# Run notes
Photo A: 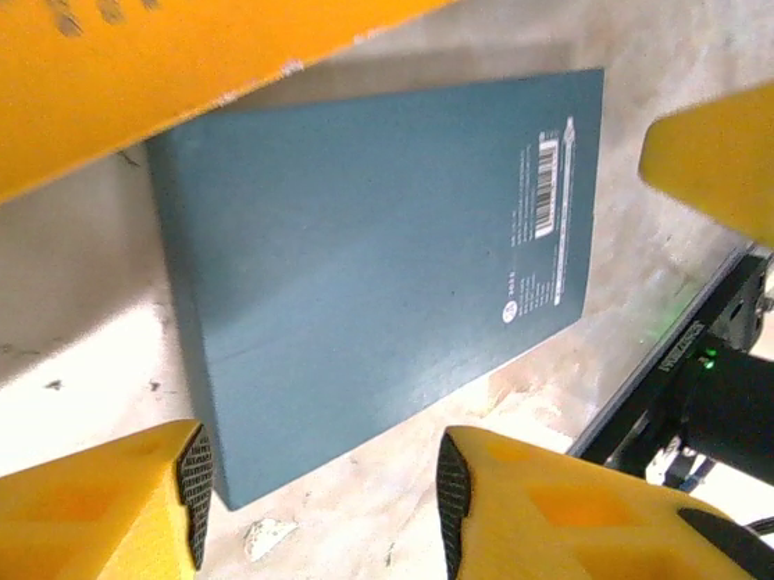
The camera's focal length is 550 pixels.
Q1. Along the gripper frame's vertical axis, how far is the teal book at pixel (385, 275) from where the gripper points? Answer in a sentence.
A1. I'd say 0.3 cm up.

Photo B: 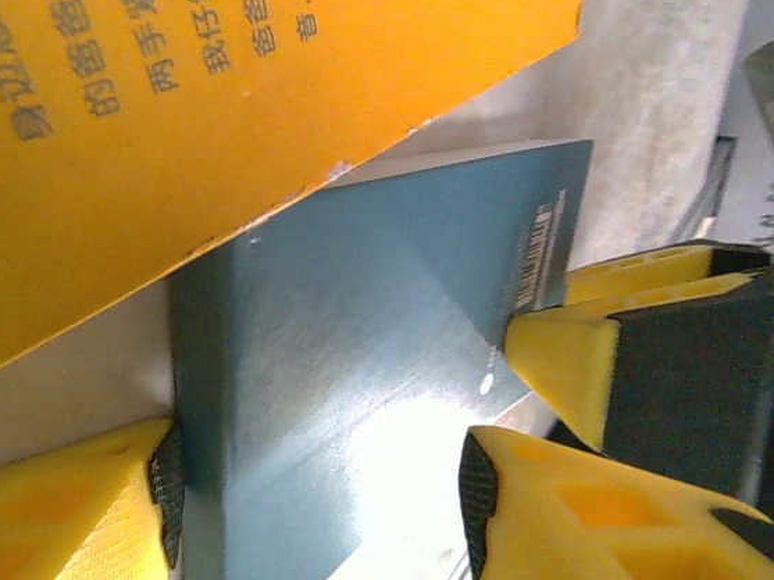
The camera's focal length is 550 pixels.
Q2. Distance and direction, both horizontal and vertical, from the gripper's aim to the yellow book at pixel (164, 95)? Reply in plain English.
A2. Needs 1.7 cm left and 6.2 cm up to point at the yellow book at pixel (164, 95).

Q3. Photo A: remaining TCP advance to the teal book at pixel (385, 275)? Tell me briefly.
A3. 5.7 cm in the pointing direction.

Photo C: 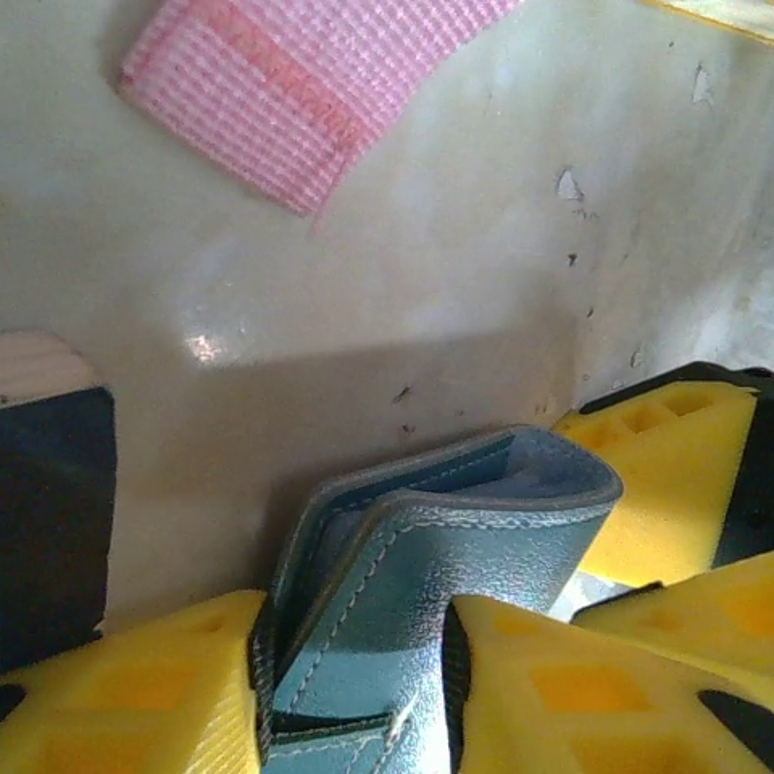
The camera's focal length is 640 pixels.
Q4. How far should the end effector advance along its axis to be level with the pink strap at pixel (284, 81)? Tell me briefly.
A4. 0.7 cm from the fingertips.

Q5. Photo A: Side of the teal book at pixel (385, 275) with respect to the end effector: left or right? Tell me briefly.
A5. Hmm, right.

